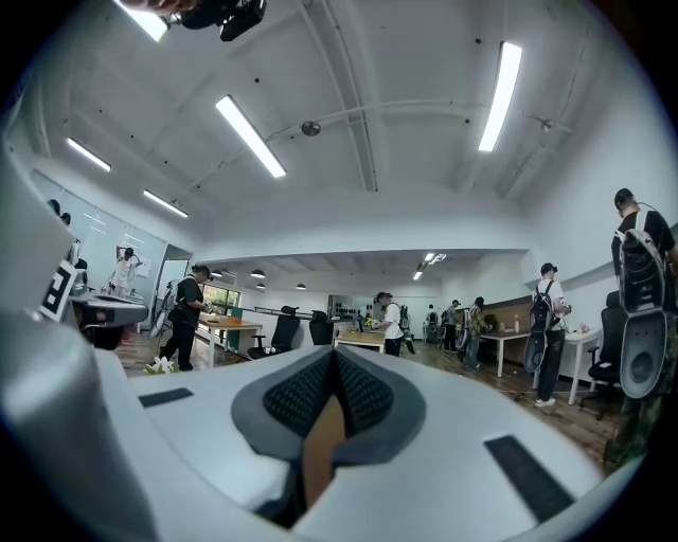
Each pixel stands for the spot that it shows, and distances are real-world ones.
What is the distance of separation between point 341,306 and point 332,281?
0.999 meters

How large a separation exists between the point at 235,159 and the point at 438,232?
3.886 metres

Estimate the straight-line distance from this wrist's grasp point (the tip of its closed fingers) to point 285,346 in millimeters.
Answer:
2456

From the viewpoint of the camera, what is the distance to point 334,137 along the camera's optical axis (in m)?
2.052

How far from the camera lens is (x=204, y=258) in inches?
155.08

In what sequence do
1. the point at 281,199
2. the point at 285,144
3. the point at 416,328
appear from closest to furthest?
1. the point at 285,144
2. the point at 281,199
3. the point at 416,328

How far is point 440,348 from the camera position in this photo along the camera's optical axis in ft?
14.857

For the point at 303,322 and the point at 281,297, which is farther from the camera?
the point at 281,297

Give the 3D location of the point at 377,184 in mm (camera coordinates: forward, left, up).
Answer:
(2699, -754, 1496)

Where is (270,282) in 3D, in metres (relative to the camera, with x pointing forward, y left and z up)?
(6.232, 2.696, -0.660)

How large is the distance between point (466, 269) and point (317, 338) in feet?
16.077

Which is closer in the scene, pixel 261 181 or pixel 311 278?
pixel 261 181

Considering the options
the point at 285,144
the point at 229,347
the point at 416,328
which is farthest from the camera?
the point at 416,328

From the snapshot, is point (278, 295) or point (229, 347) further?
point (278, 295)

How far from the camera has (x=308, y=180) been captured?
9.831 feet

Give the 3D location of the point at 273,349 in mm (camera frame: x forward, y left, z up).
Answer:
(2120, 931, -1247)

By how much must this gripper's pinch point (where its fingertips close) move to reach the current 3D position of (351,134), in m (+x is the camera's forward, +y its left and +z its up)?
(1.733, -0.209, 1.871)

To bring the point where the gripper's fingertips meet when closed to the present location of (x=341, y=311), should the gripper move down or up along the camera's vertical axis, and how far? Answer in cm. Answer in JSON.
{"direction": "down", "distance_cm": 157.2}

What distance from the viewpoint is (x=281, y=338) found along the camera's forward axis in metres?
2.294

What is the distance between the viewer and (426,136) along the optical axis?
1715mm

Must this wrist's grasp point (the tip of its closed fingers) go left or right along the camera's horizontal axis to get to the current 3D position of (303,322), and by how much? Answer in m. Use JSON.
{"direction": "left", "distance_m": 0.518}

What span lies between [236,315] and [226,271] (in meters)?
3.607

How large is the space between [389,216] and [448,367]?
3460mm

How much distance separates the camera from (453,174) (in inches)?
86.12

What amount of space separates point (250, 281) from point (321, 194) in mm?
4752

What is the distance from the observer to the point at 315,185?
312.9cm

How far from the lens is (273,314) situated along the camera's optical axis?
2649 millimetres
